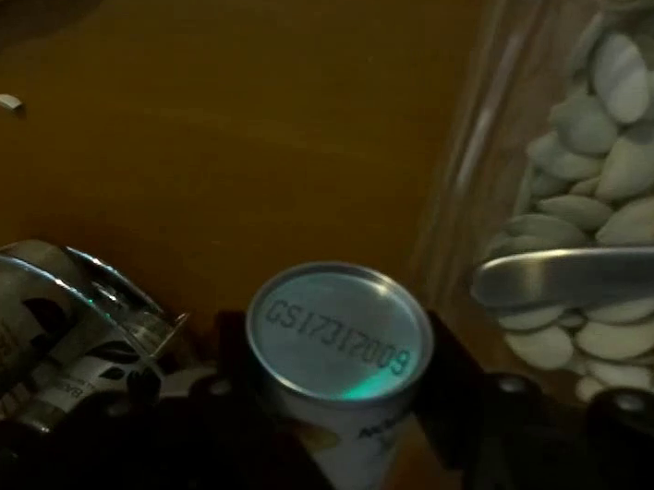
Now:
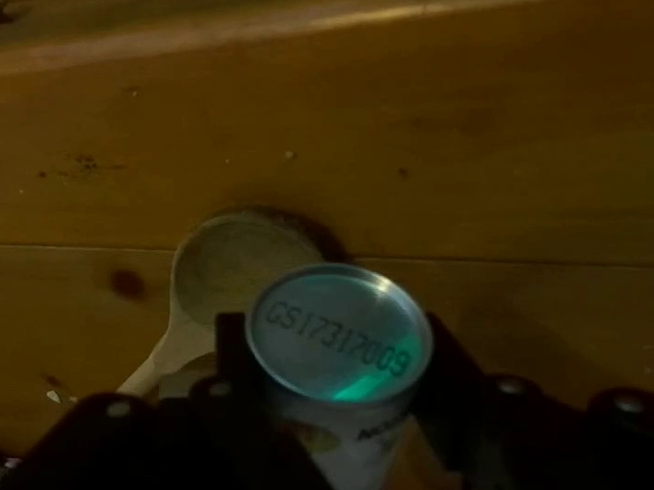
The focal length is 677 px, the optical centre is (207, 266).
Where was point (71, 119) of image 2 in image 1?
out of view
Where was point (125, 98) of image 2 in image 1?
out of view
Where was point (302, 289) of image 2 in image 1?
moved
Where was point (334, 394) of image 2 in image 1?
moved
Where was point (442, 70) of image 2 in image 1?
out of view
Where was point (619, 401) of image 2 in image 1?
on the gripper
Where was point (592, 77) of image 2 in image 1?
out of view
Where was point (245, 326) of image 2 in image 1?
on the gripper
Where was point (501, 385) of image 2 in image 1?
on the gripper
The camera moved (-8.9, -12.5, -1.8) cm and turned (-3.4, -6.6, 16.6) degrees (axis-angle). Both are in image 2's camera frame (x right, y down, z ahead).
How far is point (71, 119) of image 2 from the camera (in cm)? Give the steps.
In image 1: out of view, so can't triangulate
Depth by eye: about 24.1 cm
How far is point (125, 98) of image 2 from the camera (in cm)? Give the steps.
In image 1: out of view, so can't triangulate
Depth by eye: about 22.4 cm
